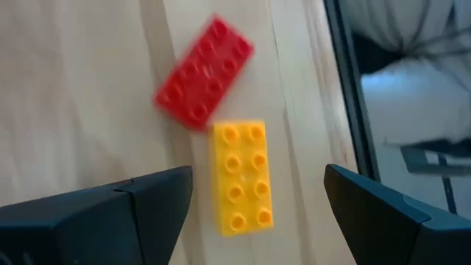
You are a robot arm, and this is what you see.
<question>In a NumPy image array indexed as img[row, col] with row 0 at the top, is the row index of the yellow block seen at (241, 176) larger than that of the red block seen at (190, 94)?</question>
<answer>Yes</answer>
<question>In top-left-origin pixel coordinates, is the y of the yellow block seen at (241, 176) minus the y of the red block seen at (190, 94) negative or positive?</question>
<answer>Positive</answer>
